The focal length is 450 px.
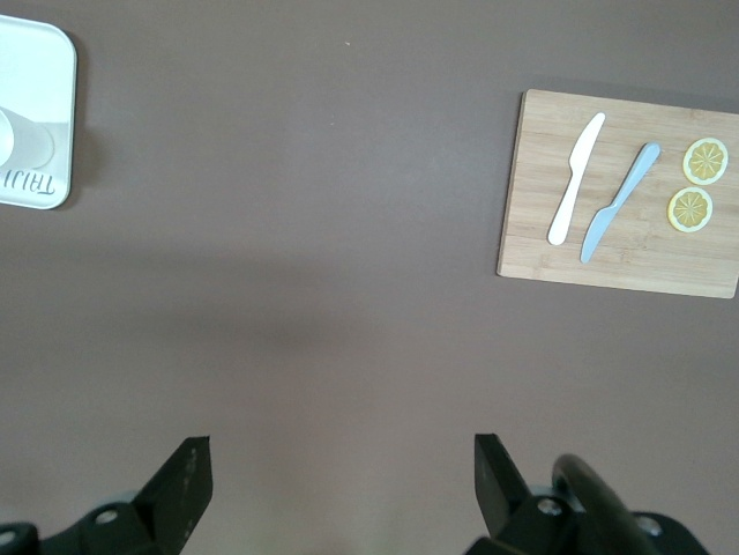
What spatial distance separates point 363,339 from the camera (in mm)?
614

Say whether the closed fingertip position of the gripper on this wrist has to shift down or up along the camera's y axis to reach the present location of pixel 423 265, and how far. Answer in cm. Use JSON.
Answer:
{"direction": "up", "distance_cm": 7.8}

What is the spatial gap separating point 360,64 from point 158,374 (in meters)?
0.49

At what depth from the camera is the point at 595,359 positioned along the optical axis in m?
0.63

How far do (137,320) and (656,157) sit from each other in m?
0.72

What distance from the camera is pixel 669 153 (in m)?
0.58

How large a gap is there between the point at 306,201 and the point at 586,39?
41.0 centimetres

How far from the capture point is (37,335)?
59.9cm

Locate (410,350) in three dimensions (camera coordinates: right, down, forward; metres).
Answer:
(0.053, 0.099, 0.619)

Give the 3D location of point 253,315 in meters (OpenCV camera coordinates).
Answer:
(-0.160, 0.048, 0.604)

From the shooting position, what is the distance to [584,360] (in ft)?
2.06

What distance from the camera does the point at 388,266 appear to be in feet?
1.97

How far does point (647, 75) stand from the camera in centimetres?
57.0

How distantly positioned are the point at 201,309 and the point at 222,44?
0.34 metres

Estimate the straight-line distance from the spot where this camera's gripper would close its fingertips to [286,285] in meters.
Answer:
0.45

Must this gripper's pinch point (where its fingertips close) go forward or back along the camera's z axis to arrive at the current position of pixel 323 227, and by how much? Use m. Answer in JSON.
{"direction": "forward", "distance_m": 0.424}

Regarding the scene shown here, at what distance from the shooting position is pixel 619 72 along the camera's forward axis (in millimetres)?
568

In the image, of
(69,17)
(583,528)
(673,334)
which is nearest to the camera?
(583,528)

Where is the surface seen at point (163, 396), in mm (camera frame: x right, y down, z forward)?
(-291, 162, 618)

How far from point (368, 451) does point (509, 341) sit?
10.02 inches

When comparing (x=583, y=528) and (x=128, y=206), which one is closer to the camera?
(x=583, y=528)

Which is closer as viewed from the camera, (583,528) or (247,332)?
(583,528)

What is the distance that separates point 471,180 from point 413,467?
413mm

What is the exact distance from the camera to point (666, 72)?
570mm

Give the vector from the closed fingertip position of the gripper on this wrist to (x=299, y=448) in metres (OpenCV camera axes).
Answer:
(-0.093, 0.181, 0.474)

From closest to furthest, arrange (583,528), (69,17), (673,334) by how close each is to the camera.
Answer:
(583,528) → (69,17) → (673,334)

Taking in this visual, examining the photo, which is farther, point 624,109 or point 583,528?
point 624,109
